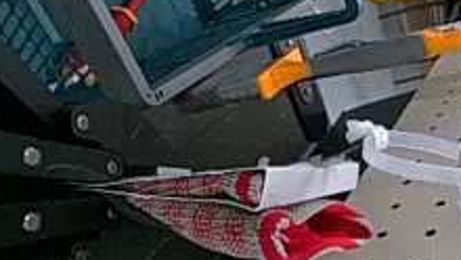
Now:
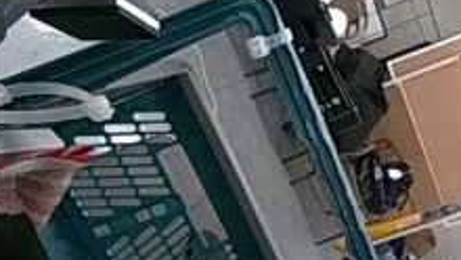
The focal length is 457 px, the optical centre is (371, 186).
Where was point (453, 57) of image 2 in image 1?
out of view
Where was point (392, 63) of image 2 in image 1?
out of view
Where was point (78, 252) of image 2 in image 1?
out of view
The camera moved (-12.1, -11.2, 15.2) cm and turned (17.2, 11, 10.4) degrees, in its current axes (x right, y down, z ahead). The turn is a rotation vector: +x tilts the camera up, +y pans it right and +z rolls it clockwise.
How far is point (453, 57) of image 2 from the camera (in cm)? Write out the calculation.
Match in image 1: out of view, so can't triangulate
Depth by eye ≈ 287.0 cm
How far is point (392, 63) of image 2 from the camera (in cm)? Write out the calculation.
Match in image 1: out of view, so can't triangulate
Depth by eye ≈ 286.1 cm
